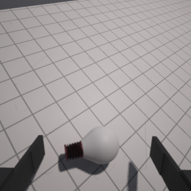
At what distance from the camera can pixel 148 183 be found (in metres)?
0.149

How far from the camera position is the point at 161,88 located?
0.234 m

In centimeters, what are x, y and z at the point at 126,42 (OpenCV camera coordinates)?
(6.9, -11.7, 28.5)

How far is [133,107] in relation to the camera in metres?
0.200

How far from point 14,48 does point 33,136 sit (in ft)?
0.501

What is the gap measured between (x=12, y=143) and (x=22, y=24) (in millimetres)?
219

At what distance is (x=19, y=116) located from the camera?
158 mm

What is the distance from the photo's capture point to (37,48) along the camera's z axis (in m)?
0.222

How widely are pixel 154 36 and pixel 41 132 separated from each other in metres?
0.333

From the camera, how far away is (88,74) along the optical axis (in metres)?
0.216

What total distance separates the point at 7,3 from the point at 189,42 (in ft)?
1.847

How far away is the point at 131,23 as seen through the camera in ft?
1.102

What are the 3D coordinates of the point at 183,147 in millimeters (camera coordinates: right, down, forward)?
(124, 73, 182)

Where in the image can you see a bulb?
(95, 146)

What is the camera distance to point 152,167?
160 mm
